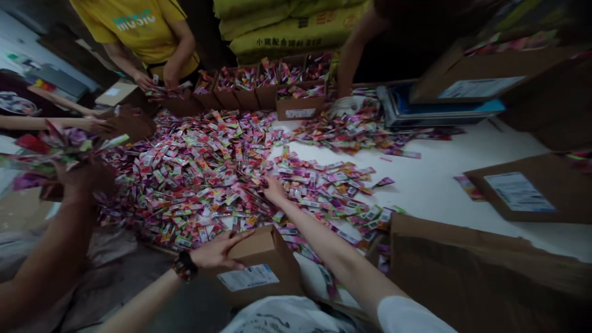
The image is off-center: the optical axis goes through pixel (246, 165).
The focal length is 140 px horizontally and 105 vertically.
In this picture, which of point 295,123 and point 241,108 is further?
point 241,108

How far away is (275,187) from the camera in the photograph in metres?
0.449

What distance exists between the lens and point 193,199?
655mm

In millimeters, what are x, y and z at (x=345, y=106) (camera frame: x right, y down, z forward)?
(440, -350, 642)

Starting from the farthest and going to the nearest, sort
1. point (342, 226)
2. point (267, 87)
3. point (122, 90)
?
point (122, 90)
point (267, 87)
point (342, 226)

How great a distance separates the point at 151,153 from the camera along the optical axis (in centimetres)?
65.3

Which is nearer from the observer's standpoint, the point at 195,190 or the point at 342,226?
the point at 342,226

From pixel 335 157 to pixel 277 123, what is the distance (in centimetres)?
36.8

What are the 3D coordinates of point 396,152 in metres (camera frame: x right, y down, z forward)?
(0.613, -0.075, 0.591)

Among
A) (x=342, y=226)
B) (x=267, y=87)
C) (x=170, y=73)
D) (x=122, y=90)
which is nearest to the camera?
(x=342, y=226)

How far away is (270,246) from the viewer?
0.323 m

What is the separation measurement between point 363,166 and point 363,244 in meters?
0.371

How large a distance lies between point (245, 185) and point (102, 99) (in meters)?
1.197

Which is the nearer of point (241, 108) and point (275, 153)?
point (275, 153)

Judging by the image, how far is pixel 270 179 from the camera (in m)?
0.463

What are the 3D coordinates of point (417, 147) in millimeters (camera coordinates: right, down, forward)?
(693, -99, 585)

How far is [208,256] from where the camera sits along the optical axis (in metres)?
0.320

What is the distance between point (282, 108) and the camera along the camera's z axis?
677 millimetres

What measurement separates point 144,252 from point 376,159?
102.1cm

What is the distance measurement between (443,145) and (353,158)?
0.360m

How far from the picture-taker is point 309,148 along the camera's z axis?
673 millimetres

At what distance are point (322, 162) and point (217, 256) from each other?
22.70 inches

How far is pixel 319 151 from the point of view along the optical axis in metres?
0.661
